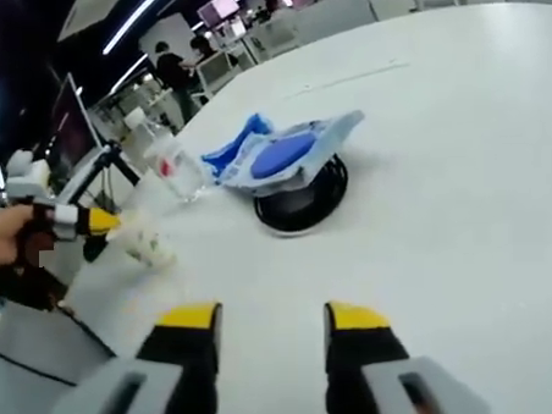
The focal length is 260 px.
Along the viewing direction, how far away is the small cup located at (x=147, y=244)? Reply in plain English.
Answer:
That's 29.6 cm.
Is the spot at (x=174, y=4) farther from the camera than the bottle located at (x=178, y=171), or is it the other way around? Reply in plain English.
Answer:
The farther one is the spot at (x=174, y=4).
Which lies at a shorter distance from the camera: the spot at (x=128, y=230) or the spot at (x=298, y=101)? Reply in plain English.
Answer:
The spot at (x=128, y=230), it seems.
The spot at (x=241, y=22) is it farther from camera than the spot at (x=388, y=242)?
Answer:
yep
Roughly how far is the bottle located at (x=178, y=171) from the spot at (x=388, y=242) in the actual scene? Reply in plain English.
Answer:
roughly 31.2 cm
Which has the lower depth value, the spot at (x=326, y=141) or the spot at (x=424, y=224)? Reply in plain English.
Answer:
Closer: the spot at (x=424, y=224)
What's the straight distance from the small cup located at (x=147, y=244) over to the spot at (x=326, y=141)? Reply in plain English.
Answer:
Best guess: 24.8 cm.
